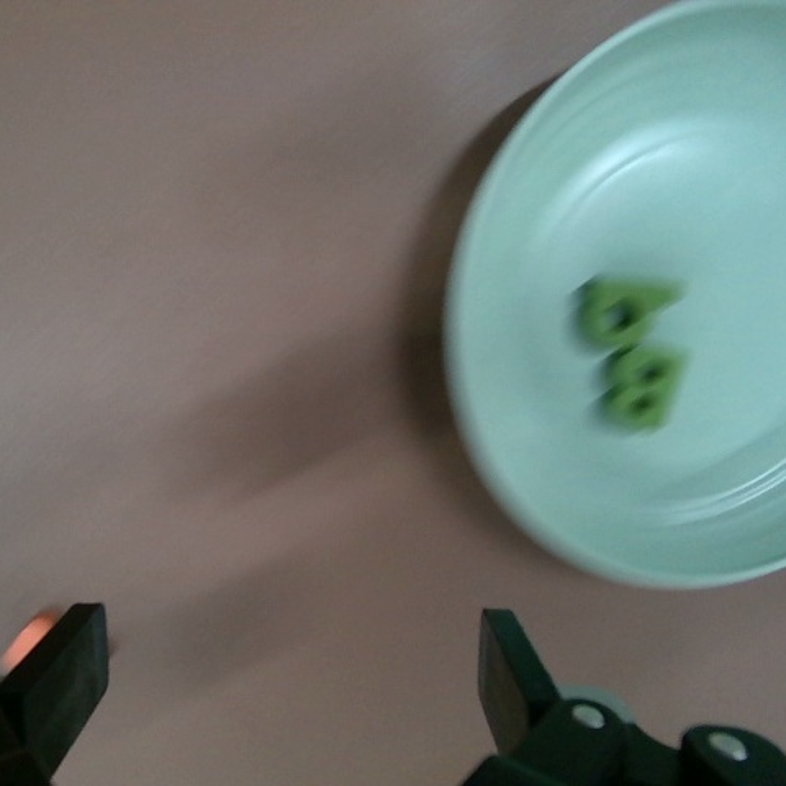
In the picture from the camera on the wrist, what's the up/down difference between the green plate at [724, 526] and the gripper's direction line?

up: 0.006 meters

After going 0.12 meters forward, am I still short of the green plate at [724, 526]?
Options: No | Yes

No

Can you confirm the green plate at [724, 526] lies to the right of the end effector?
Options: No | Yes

Yes

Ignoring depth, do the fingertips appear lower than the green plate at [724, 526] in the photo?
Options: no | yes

yes

